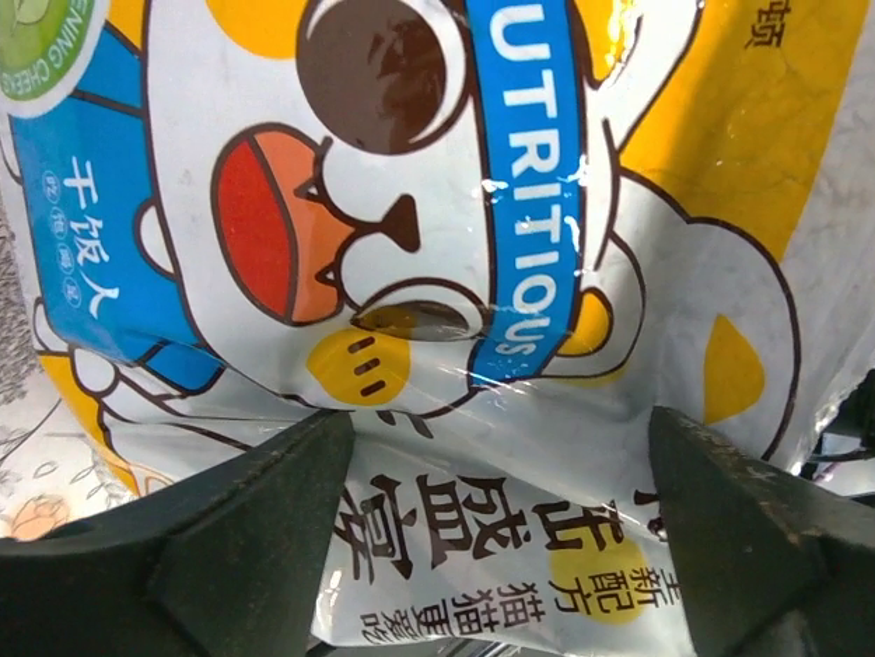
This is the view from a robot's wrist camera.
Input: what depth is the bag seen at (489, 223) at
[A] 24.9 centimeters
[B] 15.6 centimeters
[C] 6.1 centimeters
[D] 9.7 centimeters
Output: [D]
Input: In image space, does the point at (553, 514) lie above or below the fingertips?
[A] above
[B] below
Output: [B]
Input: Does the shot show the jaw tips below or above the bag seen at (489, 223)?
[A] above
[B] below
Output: [B]
